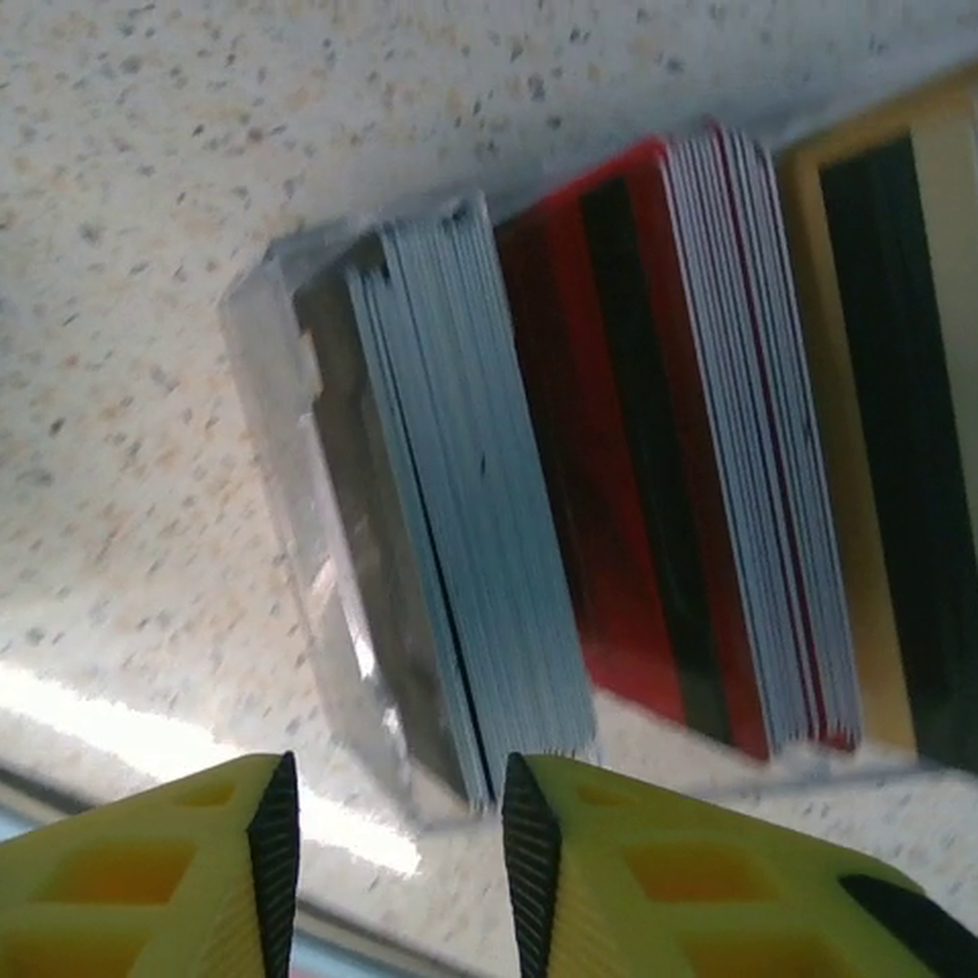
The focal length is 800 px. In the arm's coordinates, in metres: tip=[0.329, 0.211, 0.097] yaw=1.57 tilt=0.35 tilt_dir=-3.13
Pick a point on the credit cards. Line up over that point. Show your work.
Credit cards: pixel (479, 512)
Where the gripper would land: (401, 684)
Gap right in the image ~ 0.012 m
Gap up in the image ~ 0.030 m
Image right, in the arm's axes = (cos(yaw), sin(yaw)) = (cos(1.57), sin(1.57)) = (0.001, 1.000)
Image up, in the arm's axes = (-sin(yaw), cos(yaw)) = (-1.000, 0.001)
Move = gap right * image right + gap up * image up = 0.012 * (0.001, 1.000) + 0.030 * (-1.000, 0.001) = (-0.030, 0.012) m
New position = tip + move = (0.329, 0.211) + (-0.030, 0.012) = (0.299, 0.223) m
Length of the move = sqrt((-0.030)**2 + 0.012**2) = 0.032 m
Lined up before moving (within 0.02 m)? 0.032 >= 0.02, so no
